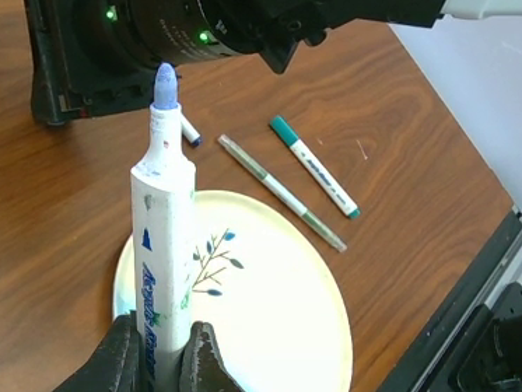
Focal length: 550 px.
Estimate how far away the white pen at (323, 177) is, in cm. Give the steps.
Actual size: about 12.2 cm
Edges: (273, 119), (356, 216)
Size in the image = sqrt((356 - 273)^2 + (216 - 119)^2) = 128 px
Distance from the camera = focal length * actual size / size in the image = 550 * 12.2 / 128 = 52.4 cm
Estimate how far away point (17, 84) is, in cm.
39.5
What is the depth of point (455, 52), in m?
0.753
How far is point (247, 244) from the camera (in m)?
0.440
